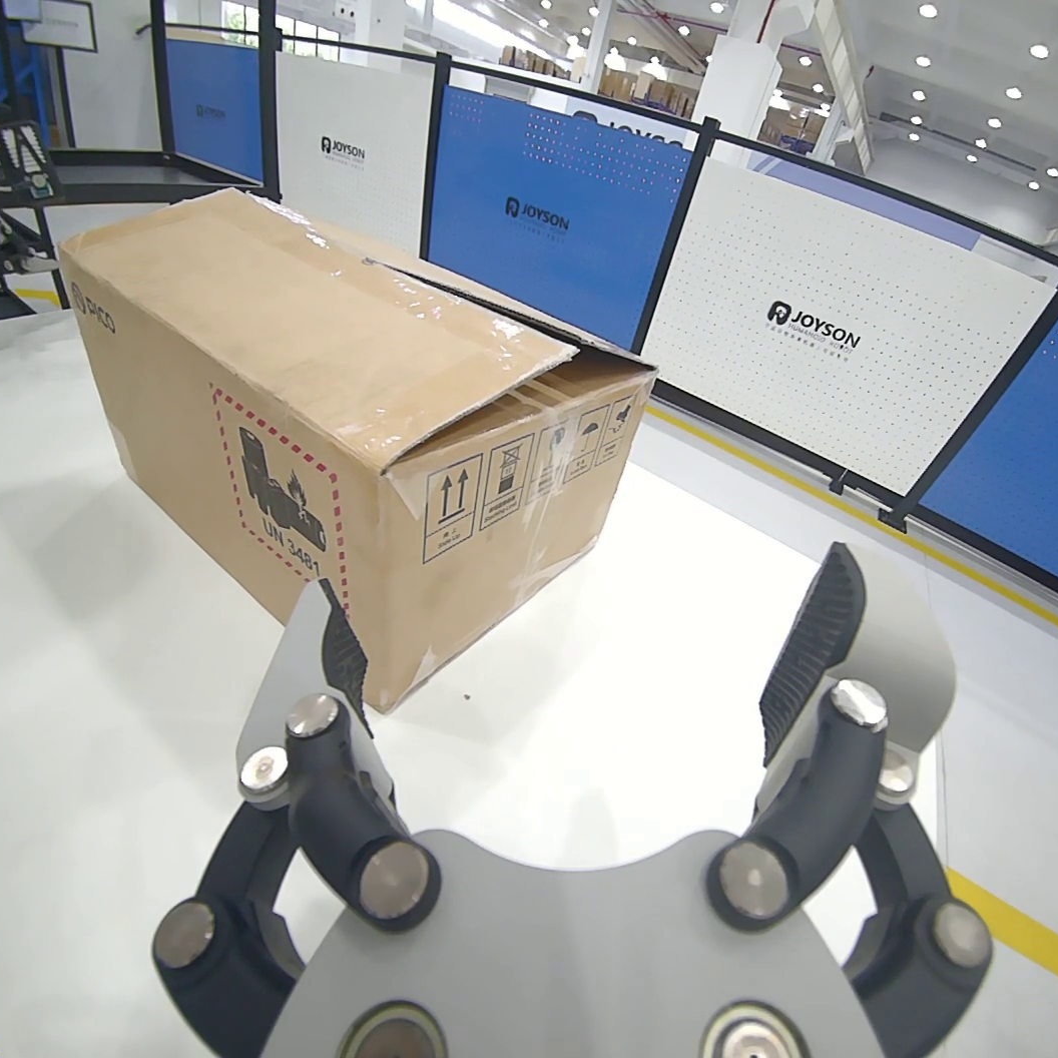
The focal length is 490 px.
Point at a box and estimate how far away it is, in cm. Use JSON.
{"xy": [301, 400], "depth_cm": 19.0}
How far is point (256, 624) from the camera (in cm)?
29.6
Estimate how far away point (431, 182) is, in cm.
257.5
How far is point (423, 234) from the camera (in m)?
2.68
